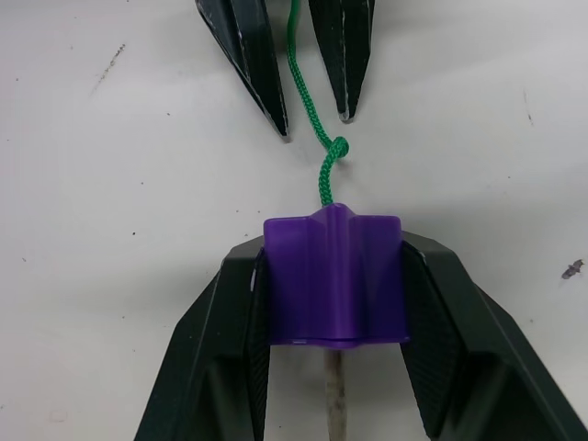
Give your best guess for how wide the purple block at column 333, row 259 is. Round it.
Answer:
3 cm
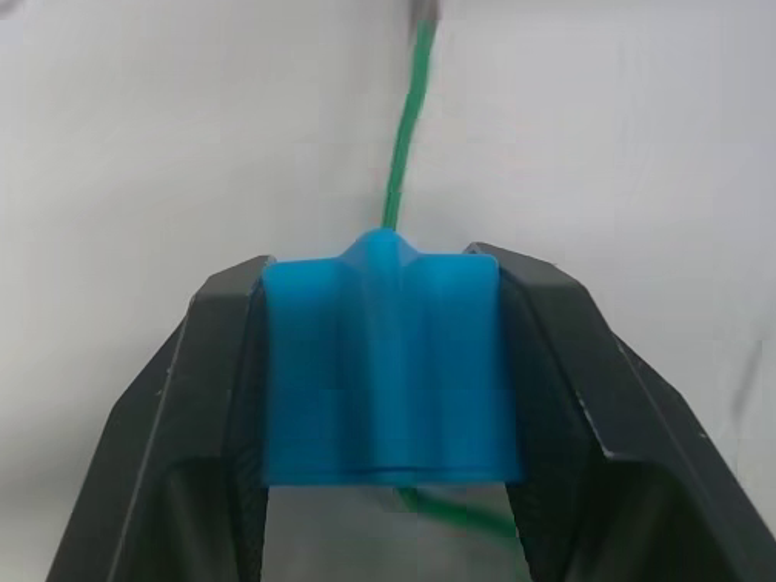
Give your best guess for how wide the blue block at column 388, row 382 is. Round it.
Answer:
3 cm
